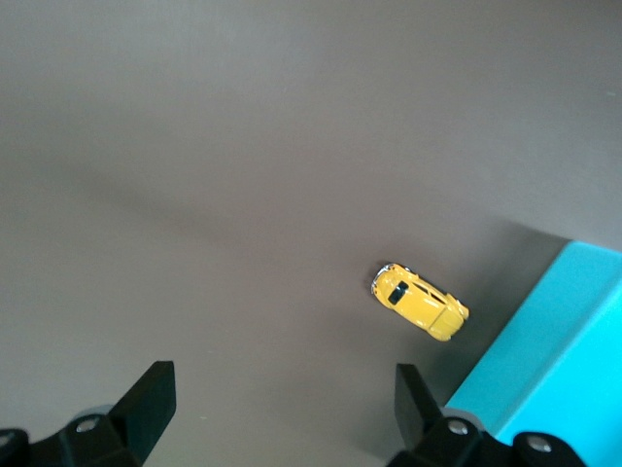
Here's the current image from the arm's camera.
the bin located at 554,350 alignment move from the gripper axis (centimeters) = 21.6 to the right, 5.6 down
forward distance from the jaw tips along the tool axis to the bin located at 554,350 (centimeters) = 14.4
